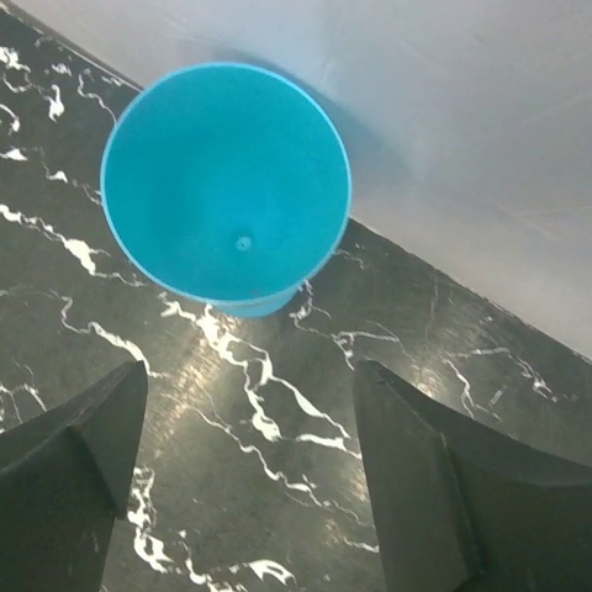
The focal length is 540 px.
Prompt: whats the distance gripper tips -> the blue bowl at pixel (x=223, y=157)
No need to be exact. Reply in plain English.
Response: The blue bowl at pixel (x=223, y=157) is 121 mm away.

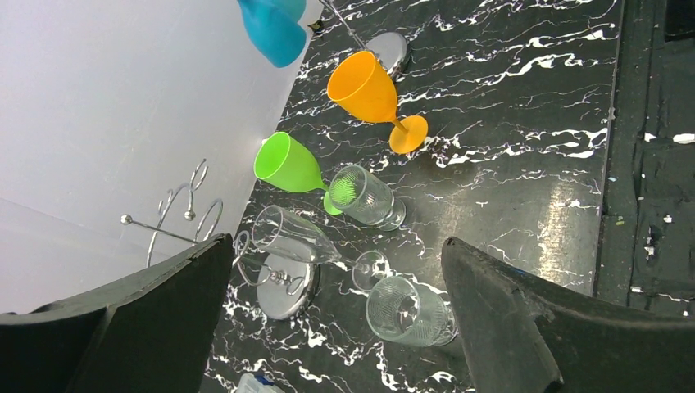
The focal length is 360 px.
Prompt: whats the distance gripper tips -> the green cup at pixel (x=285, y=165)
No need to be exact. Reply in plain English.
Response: The green cup at pixel (x=285, y=165) is 391 mm away.

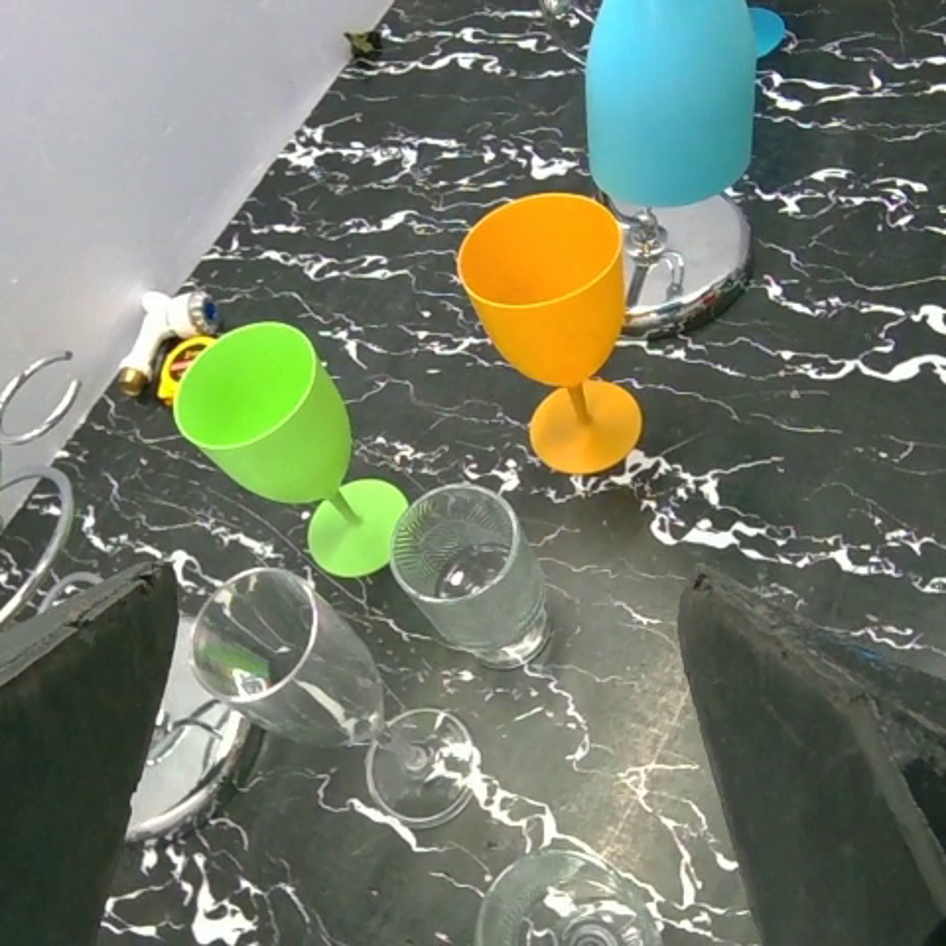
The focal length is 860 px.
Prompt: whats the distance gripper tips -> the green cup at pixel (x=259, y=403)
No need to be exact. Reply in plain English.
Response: The green cup at pixel (x=259, y=403) is 363 mm away.

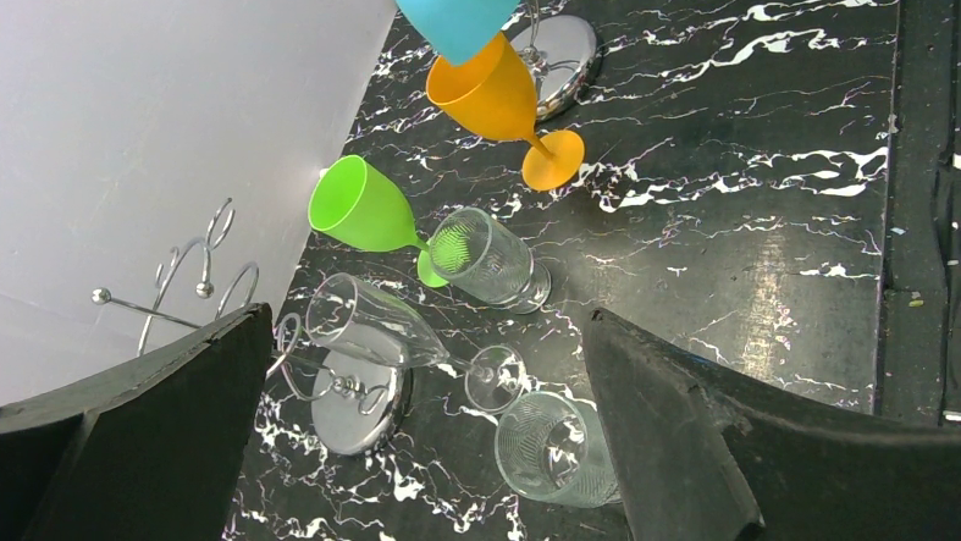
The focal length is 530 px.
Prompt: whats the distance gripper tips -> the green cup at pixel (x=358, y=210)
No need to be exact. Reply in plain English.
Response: The green cup at pixel (x=358, y=210) is 351 mm away.

